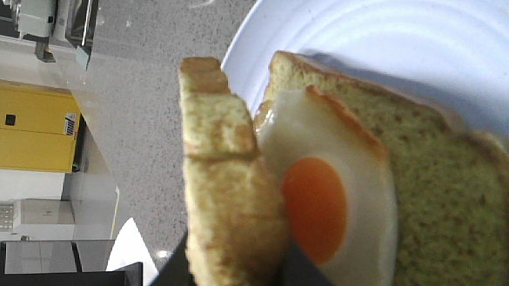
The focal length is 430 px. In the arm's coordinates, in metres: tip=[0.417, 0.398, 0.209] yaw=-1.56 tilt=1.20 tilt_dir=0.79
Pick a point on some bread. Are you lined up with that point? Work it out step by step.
Bread: pixel (237, 245)
Going straight down, the gripper lands at: (364, 258)
Gap right in the picture ~ 0.036 m (as if seen from straight overhead; perspective puts the point's pixel left of the landing spot)
Gap up in the picture ~ -0.003 m
Picture right, in the arm's axes = (cos(yaw), sin(yaw)) = (cos(-1.56), sin(-1.56)) = (0.011, -1.000)
Picture up, in the arm's axes = (-sin(yaw), cos(yaw)) = (1.000, 0.011)
Move = gap right * picture right + gap up * picture up = 0.036 * (0.011, -1.000) + (-0.003) * (1.000, 0.011) = (-0.003, -0.036) m
New position = tip + move = (0.417, 0.398) + (-0.003, -0.036) = (0.414, 0.362) m
Length of the move = sqrt((-0.003)**2 + (-0.036)**2) = 0.036 m
Lined up (within 0.02 m)? 0.036 >= 0.02, so no
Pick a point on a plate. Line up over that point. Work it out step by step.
Plate: pixel (405, 13)
Going straight down, the gripper lands at: (364, 258)
Gap right in the picture ~ 0.015 m
Gap up in the picture ~ 0.090 m
Picture right, in the arm's axes = (cos(yaw), sin(yaw)) = (cos(-1.56), sin(-1.56)) = (0.011, -1.000)
Picture up, in the arm's axes = (-sin(yaw), cos(yaw)) = (1.000, 0.011)
Move = gap right * picture right + gap up * picture up = 0.015 * (0.011, -1.000) + 0.090 * (1.000, 0.011) = (0.090, -0.014) m
New position = tip + move = (0.417, 0.398) + (0.090, -0.014) = (0.507, 0.384) m
Length of the move = sqrt(0.090**2 + (-0.014)**2) = 0.091 m
Already lined up (within 0.02 m)? 0.091 >= 0.02, so no
